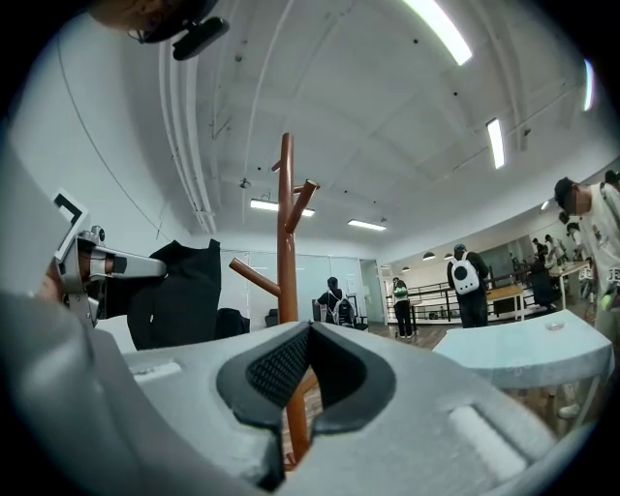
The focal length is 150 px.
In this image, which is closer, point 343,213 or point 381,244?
point 343,213

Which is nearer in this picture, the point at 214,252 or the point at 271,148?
the point at 214,252

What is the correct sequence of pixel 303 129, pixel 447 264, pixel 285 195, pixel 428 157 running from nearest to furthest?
pixel 285 195
pixel 303 129
pixel 428 157
pixel 447 264

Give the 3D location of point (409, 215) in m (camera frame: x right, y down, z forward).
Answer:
(3.211, -1.064, 4.215)

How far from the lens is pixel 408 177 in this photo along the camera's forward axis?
2869mm

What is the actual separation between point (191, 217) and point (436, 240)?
6218mm

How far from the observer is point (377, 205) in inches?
156.58

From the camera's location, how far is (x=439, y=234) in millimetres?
3337

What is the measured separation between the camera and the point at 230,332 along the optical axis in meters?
1.559

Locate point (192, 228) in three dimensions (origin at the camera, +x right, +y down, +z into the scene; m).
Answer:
(-2.665, -0.447, 2.743)

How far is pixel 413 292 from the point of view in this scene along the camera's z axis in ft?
14.624

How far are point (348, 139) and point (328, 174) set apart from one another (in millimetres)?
864

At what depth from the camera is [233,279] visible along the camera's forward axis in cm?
293.9

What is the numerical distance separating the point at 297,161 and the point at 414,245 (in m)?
4.015

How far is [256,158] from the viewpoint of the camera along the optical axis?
2378 millimetres

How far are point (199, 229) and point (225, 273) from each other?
3.972 feet

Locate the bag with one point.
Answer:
(178, 290)

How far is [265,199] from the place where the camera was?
324.3 cm
